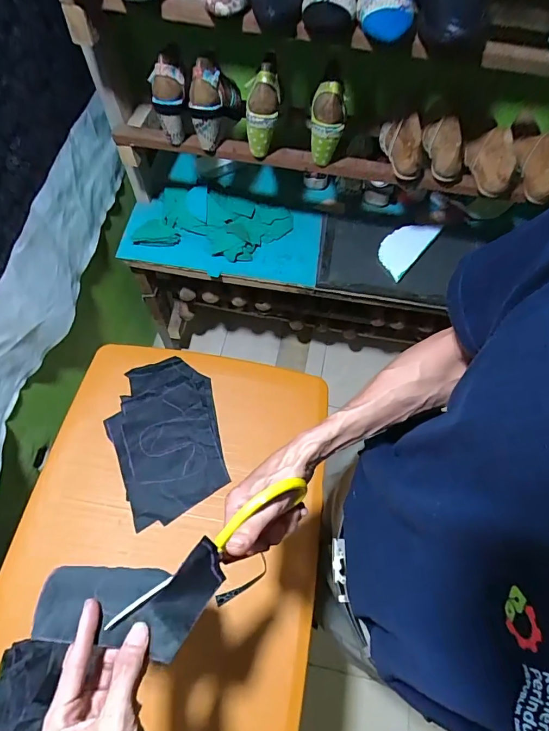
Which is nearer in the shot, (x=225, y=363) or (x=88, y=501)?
(x=88, y=501)

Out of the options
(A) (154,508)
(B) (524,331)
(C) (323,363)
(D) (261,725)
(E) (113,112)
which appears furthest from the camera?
(C) (323,363)

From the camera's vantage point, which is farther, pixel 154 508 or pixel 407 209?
pixel 407 209

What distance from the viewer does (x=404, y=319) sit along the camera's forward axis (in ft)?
4.077

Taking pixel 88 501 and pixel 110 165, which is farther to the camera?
pixel 110 165

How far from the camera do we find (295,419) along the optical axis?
82.8 cm

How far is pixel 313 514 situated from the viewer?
27.50 inches

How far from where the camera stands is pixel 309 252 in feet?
3.713

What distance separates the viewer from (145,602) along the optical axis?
0.375 m

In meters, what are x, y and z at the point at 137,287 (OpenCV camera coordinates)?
(-0.429, -0.245, 1.295)

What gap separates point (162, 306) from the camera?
4.537ft

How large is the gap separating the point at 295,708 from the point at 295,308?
1.009 meters

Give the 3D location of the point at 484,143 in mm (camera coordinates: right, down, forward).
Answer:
(441, -468, 869)

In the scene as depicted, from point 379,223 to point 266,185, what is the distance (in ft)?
1.112

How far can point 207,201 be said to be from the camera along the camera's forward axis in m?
1.095

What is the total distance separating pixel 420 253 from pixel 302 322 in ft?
1.579

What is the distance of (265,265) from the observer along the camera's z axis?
1.087 metres

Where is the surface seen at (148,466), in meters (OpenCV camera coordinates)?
(-0.222, 0.177, 0.724)

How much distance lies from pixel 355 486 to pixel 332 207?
949 mm

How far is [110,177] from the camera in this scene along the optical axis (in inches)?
41.57

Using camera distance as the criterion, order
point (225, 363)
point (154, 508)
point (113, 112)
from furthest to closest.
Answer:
point (113, 112)
point (225, 363)
point (154, 508)

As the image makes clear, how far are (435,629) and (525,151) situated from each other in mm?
975

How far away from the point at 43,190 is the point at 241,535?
742 mm
